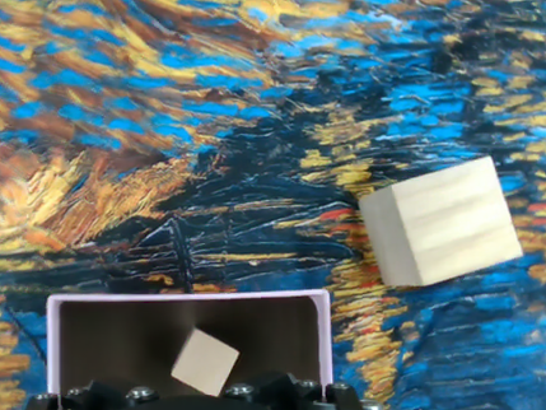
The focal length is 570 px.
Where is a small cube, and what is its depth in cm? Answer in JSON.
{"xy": [203, 368], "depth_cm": 33.6}
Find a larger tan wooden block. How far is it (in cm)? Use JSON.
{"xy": [442, 234], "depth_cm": 32.3}
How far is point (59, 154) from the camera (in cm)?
37.3
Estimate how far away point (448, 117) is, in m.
0.387
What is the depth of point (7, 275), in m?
0.363
